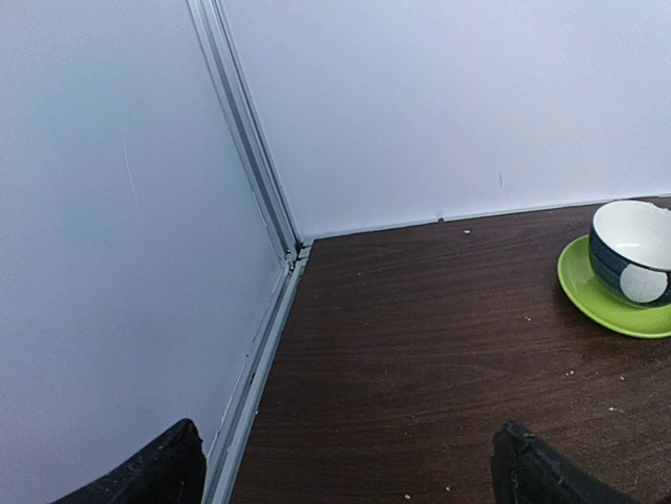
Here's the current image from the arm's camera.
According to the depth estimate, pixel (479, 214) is 45.1 centimeters from the camera.
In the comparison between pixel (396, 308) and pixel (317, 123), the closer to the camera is pixel (396, 308).
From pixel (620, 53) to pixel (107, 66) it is 55.7 centimeters.
